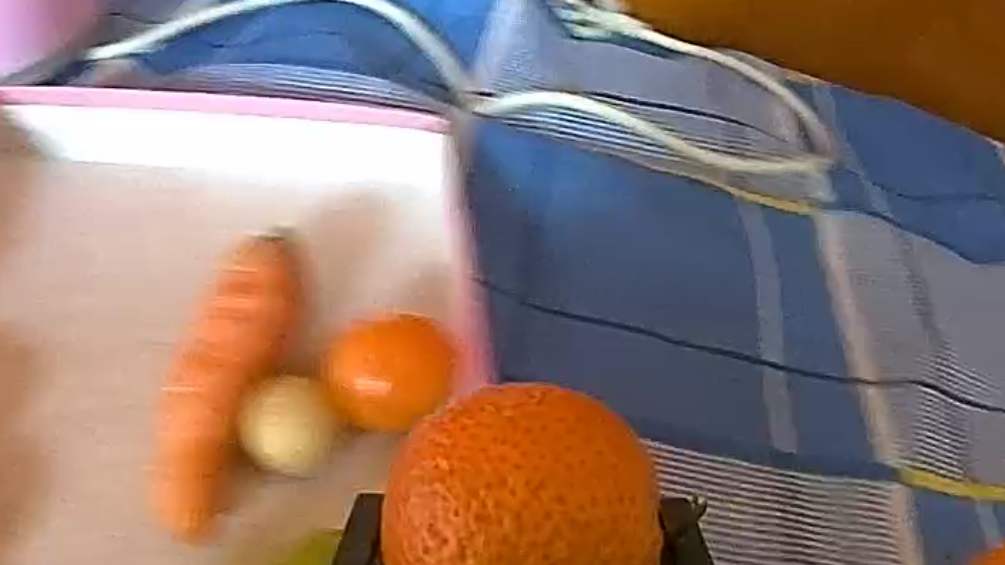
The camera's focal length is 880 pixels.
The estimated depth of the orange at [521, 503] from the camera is 9.5 cm.
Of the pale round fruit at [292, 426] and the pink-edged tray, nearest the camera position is the pale round fruit.
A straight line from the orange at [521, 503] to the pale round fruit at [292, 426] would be 13.3 cm long.
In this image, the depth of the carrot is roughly 22.6 cm.
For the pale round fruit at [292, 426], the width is 2.7 cm.
